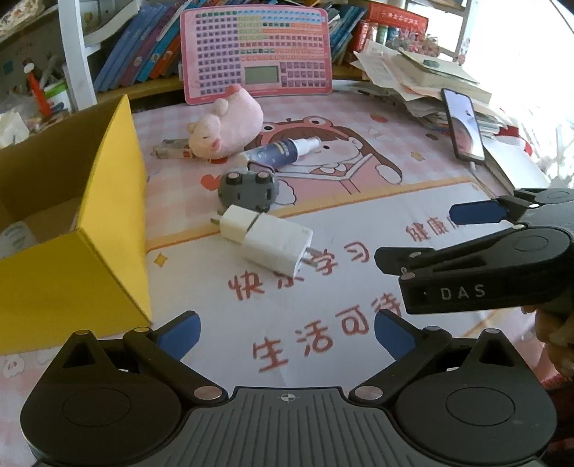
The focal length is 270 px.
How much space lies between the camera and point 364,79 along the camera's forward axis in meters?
0.530

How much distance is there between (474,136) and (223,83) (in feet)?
1.652

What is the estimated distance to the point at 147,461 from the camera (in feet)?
0.108

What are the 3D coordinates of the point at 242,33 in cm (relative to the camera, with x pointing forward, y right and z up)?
(44.7, -9.2, 41.1)

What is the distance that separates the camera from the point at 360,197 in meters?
0.323

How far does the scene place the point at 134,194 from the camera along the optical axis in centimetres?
24.3

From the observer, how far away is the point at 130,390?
54 mm

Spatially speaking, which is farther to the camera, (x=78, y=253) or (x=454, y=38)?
(x=454, y=38)

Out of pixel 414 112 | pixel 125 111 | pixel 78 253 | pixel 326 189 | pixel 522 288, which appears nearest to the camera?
pixel 522 288

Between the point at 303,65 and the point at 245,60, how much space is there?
127mm

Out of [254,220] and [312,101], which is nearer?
[254,220]

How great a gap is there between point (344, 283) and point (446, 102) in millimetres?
438

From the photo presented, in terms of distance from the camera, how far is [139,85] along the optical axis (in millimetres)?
487

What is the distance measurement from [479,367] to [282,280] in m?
0.190

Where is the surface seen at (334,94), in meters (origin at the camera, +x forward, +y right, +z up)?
(0.564, 0.108, 0.318)

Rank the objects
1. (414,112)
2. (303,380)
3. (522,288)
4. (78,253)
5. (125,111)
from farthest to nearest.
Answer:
(414,112)
(125,111)
(303,380)
(78,253)
(522,288)

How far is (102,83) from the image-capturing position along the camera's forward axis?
0.452 m

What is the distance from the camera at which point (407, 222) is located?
0.990ft

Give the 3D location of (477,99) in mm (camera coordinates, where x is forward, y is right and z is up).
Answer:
(454, 429, 309)

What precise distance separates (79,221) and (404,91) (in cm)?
54.3

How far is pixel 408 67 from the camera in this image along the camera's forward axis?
18.79 inches

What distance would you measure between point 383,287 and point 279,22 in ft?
1.823

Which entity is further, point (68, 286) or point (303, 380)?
point (303, 380)
